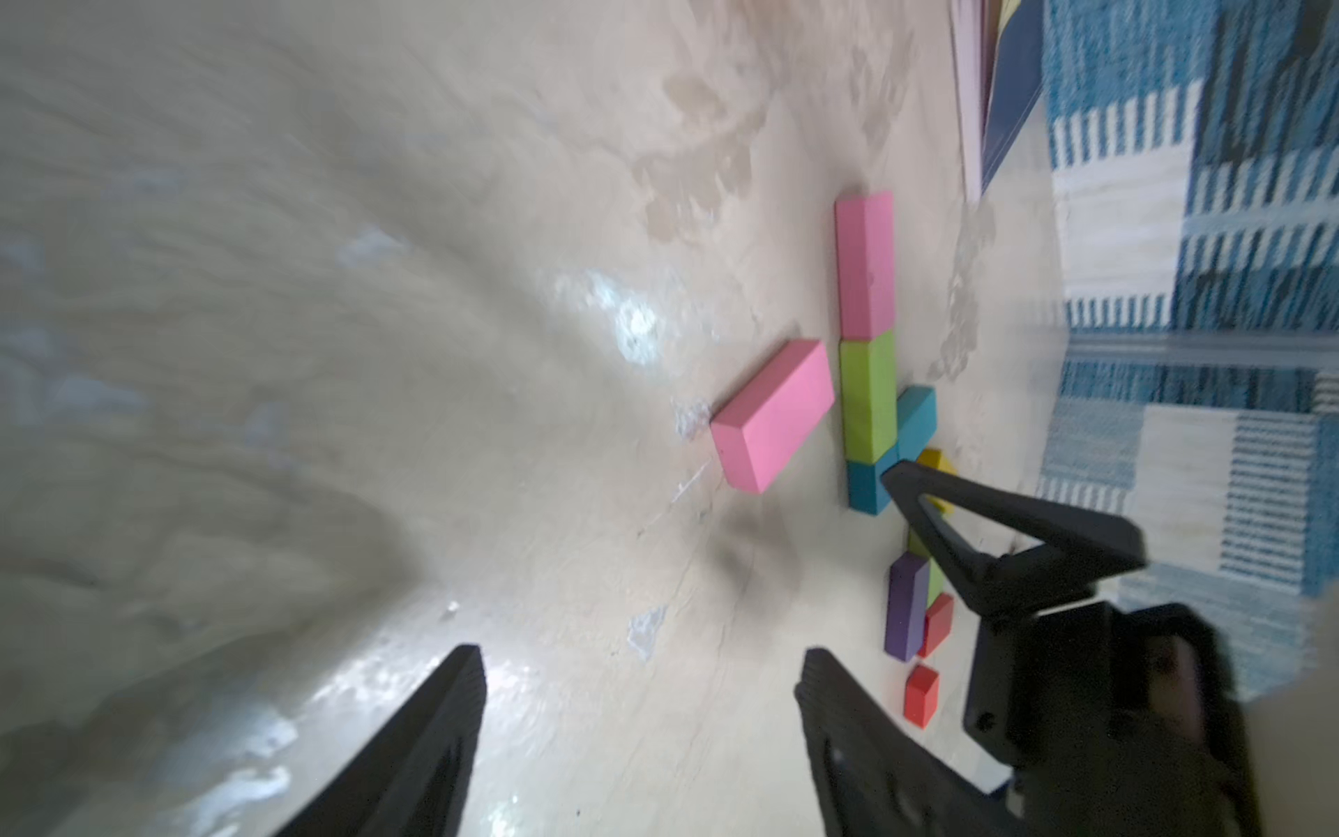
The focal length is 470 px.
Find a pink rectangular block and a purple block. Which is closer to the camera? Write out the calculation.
Pink rectangular block: pixel (776, 417), depth ≈ 16.8 cm
Purple block: pixel (905, 608), depth ≈ 29.6 cm
Comparison: 16.8 < 29.6
Closer: pink rectangular block
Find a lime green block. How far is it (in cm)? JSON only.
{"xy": [869, 397], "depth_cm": 22.2}
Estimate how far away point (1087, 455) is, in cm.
69.5
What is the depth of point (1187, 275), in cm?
59.5
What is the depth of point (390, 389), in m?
0.097
